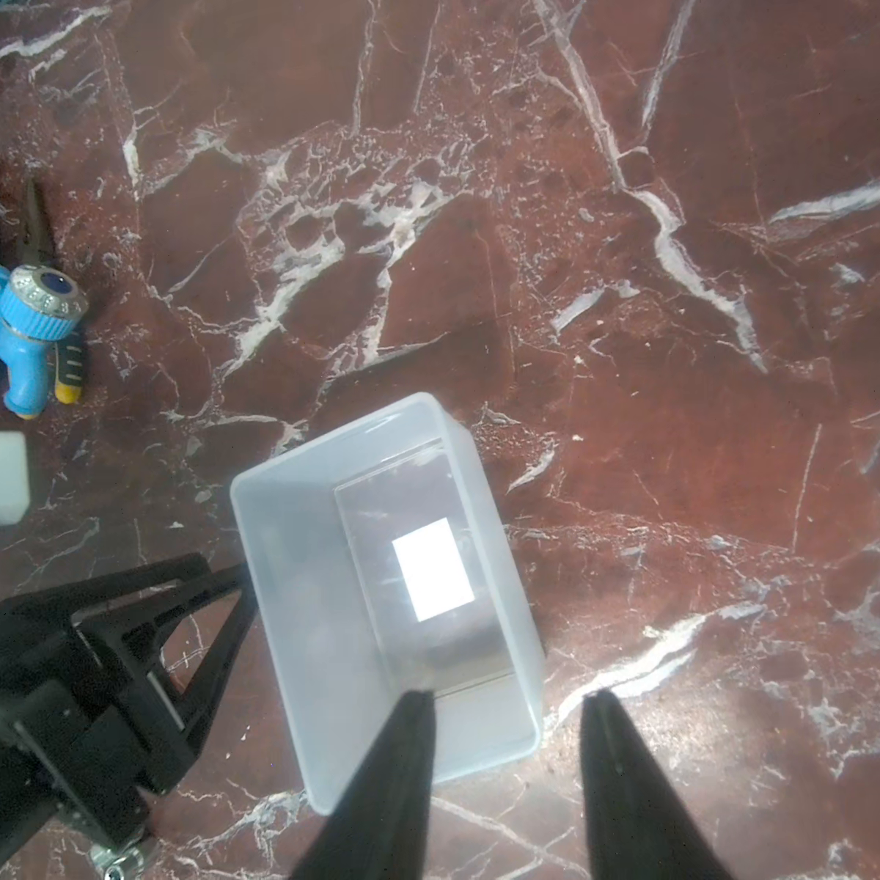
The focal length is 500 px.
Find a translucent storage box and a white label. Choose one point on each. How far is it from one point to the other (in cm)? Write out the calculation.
Translucent storage box: pixel (391, 597), depth ≈ 28.6 cm
White label: pixel (430, 563), depth ≈ 28.3 cm
Offset in the image plane ≈ 3.0 cm
Depth offset = 28.6 − 28.3 = 0.3 cm
Straight-line distance = √(offset in the image plane² + depth offset²) = √(3.0² + 0.3²) = 3.0 cm
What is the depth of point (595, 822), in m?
0.084
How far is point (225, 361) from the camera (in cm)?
32.5
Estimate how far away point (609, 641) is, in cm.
26.0
